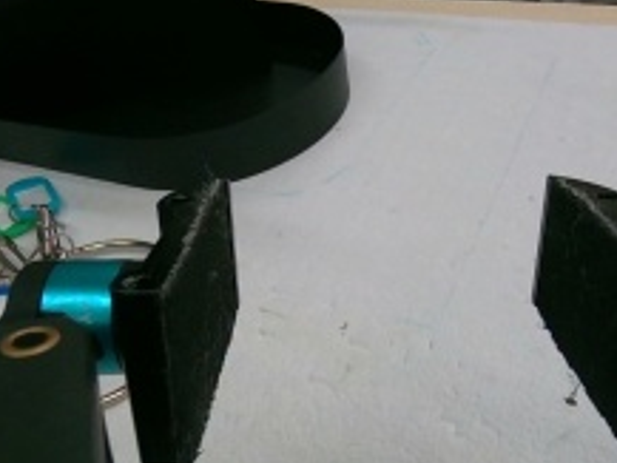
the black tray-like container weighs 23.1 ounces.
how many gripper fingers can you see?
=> there are two gripper fingers in view.
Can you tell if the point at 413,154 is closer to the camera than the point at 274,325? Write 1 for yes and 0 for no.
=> 0
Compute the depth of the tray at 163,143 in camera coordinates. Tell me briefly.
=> 0.289 m from the camera.
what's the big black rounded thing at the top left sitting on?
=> it's sitting on a white surface.
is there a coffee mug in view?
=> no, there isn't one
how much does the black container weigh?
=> it weighs 23.1 ounces.
